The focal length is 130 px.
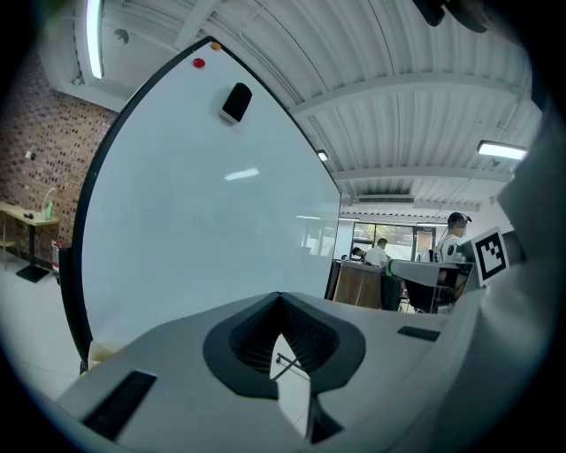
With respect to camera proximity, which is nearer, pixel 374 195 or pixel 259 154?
pixel 259 154

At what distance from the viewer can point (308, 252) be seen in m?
0.624

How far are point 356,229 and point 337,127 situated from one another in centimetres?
411.9

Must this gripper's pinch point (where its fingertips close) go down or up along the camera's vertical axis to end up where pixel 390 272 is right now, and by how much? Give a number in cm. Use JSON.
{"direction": "down", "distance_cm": 2.5}

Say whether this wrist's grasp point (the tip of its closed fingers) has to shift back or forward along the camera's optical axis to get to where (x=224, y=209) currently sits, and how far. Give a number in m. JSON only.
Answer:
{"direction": "forward", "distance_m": 0.171}

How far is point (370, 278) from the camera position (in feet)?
5.632

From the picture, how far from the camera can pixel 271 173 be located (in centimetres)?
38.8

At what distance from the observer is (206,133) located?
22.6 centimetres

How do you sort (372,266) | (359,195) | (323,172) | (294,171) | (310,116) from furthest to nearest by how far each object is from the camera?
(359,195)
(372,266)
(310,116)
(323,172)
(294,171)

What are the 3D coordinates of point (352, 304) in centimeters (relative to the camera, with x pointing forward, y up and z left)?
(180.7, -128.9, -113.1)

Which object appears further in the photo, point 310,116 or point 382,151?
point 382,151

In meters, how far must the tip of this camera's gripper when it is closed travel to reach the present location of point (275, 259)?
0.330

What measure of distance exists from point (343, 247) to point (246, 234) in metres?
5.004

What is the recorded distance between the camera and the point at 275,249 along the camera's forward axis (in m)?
0.430

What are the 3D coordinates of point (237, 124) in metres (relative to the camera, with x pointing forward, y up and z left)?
(0.279, 0.250, 0.110)

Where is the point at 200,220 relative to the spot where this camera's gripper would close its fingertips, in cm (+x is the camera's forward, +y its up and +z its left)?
(13.1, 6.1, 16.8)

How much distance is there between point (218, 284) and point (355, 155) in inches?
109.11

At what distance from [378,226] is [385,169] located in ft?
9.662

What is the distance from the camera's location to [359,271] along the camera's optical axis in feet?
6.071

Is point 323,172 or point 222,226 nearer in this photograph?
point 222,226

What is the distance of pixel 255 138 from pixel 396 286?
1.619 metres

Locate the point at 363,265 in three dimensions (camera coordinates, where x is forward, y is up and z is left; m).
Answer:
(1.825, -0.640, -1.266)

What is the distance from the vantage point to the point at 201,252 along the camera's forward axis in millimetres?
245

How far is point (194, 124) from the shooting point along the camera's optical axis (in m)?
0.202

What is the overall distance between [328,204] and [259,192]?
1.908 feet

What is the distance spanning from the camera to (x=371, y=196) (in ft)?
10.713

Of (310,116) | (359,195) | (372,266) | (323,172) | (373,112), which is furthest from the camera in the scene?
(359,195)
